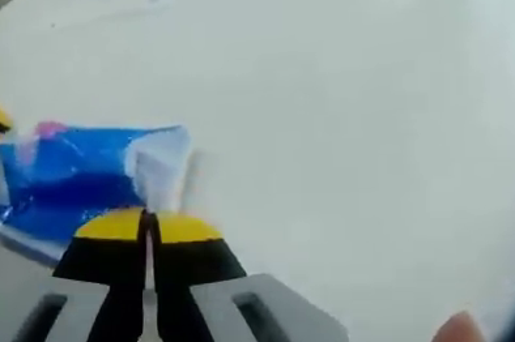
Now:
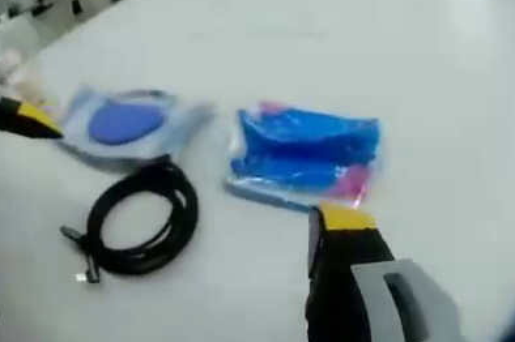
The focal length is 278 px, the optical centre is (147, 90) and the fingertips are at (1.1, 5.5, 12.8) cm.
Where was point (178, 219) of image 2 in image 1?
out of view
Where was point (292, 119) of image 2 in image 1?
[70, 144]
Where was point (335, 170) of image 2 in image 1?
[83, 215]
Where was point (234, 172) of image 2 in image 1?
out of view
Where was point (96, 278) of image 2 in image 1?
out of view
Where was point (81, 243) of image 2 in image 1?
out of view
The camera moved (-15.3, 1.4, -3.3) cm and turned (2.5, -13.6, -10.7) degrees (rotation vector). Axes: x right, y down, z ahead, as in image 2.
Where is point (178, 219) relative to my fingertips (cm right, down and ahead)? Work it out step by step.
In image 1: out of view, so can't triangulate
Depth by eye ≈ 19.9 cm
Right of the camera ≈ 2.4 cm
Down from the camera ≈ 10.2 cm
Offset = (right, down, depth) − fingertips = (2.4, 10.2, 19.9) − (1.1, 5.5, 12.8) = (1.3, 4.7, 7.1) cm
Between the fingers? no
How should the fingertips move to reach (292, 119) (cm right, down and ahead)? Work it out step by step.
In image 1: (70, 144)
Lens distortion: too large to triangulate
Depth by eye ≈ 23.3 cm
Right of the camera ≈ 13.5 cm
Down from the camera ≈ 2.7 cm
Offset = (right, down, depth) − fingertips = (13.5, 2.7, 23.3) − (1.1, 5.5, 12.8) = (12.4, -2.8, 10.5) cm
Between the fingers? no
